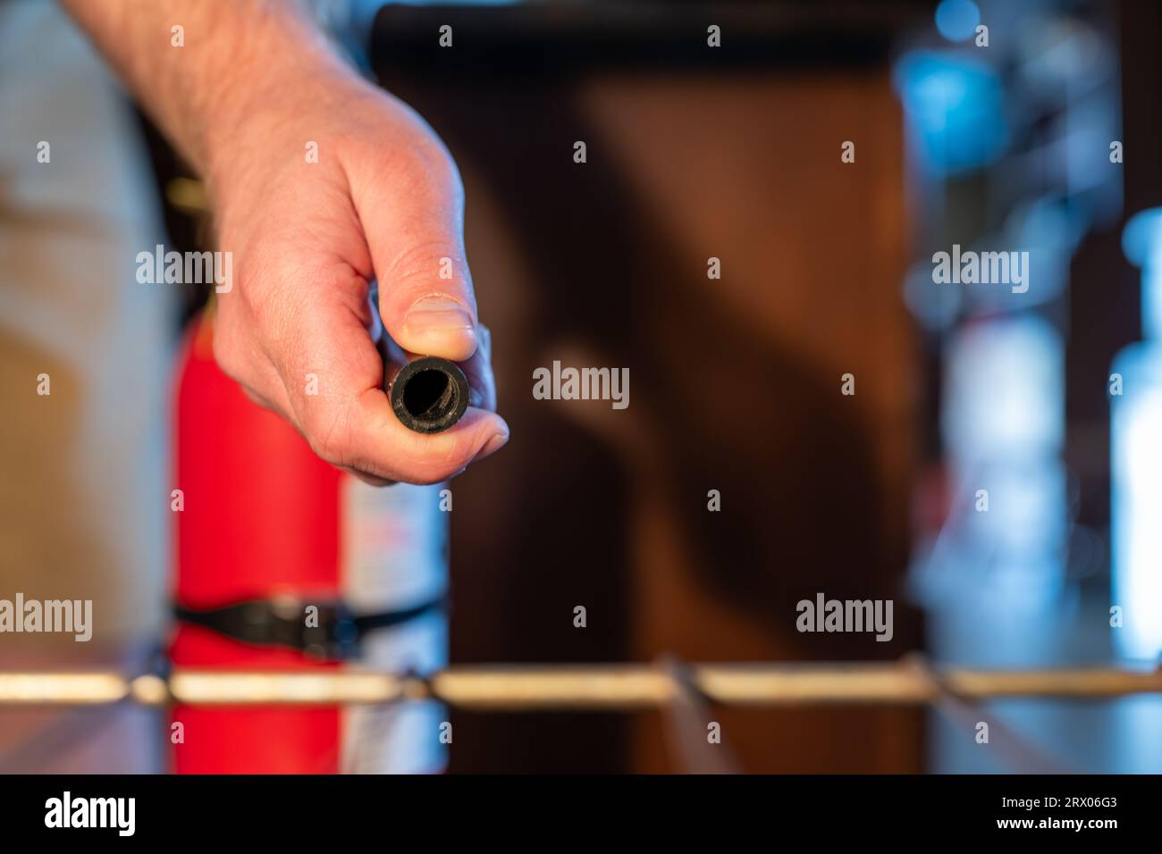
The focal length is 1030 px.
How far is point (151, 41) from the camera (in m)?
0.538
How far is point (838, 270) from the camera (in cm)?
70.0
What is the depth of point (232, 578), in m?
0.600
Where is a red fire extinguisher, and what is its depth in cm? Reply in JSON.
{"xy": [295, 584], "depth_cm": 59.2}
